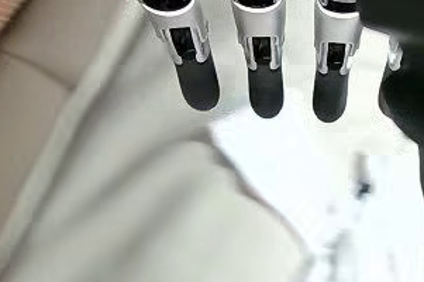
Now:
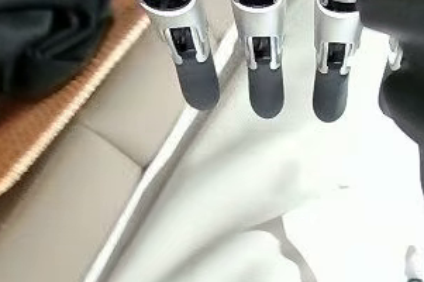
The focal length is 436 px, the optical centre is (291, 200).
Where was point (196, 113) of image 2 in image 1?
[125, 36]
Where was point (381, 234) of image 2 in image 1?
[318, 144]
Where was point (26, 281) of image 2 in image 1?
out of view
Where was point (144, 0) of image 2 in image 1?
on the gripper
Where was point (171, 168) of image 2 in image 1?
[102, 92]
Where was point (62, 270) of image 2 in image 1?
out of view
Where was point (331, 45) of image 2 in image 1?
on the gripper
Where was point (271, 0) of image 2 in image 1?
on the gripper
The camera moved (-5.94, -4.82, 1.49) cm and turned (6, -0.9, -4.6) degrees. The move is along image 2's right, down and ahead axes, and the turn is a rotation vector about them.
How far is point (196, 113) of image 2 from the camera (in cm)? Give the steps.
Same point in image 1: (125, 36)
Lens distortion: small
With the camera's turn undone = (125, 36) rotated by (-6, 0.9, 4.6) degrees = (150, 75)
Disparity in x = 150 − 196 = -46 px
Pixels from centre = 150 − 291 = -141 px
Depth = (focal length × move right − pixels from centre × move ahead) / disparity = (436 × (-5.94) − (-141) × 1.49) / (-46) = (-2589.84 − (-210.09)) / (-46) = -2379.75 / (-46) = 51.7 cm
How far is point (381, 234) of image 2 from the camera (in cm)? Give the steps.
Same point in image 1: (318, 144)
Lens distortion: small
With the camera's turn undone = (318, 144) rotated by (-6, 0.9, 4.6) degrees = (327, 192)
Disparity in x = 327 − 381 = -54 px
Pixels from centre = 327 − 291 = 36 px
Depth = (focal length × move right − pixels from centre × move ahead) / disparity = (436 × (-5.94) − 36 × 1.49) / (-54) = (-2589.84 − 53.64) / (-54) = -2643.48 / (-54) = 49.0 cm
